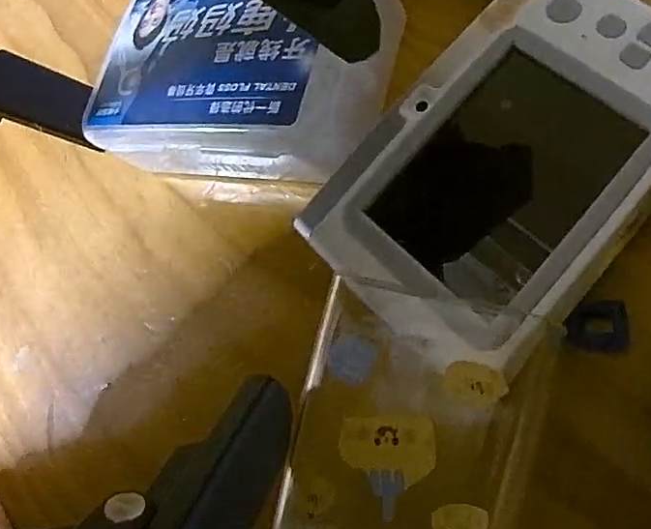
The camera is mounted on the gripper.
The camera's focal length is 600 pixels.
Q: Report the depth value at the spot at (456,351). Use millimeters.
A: Roughly 107 millimeters.
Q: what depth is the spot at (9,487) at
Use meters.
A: It's 0.196 meters away.
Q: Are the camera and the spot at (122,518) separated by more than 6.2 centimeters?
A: Yes.
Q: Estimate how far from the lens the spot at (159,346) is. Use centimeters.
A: It's roughly 17.1 centimeters from the lens.
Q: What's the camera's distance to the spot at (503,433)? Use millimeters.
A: Looks like 102 millimeters.
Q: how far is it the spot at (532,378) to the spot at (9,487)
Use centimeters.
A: Roughly 19.8 centimeters in a straight line.
